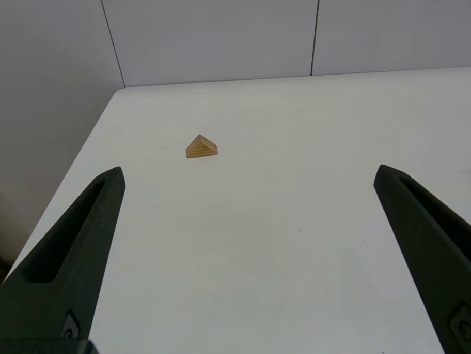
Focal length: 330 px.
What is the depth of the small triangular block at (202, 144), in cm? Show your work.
Actual size ≈ 4.2 cm
Opposite edges: (187, 147), (214, 143)
Apparent size = √((214 − 187)² + (147 − 143)²) = 27 px
Depth = focal length × actual size / apparent size = 330 × 4.2 / 27 = 51.3 cm
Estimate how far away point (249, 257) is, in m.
0.36
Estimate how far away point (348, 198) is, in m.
0.42
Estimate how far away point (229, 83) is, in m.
0.70
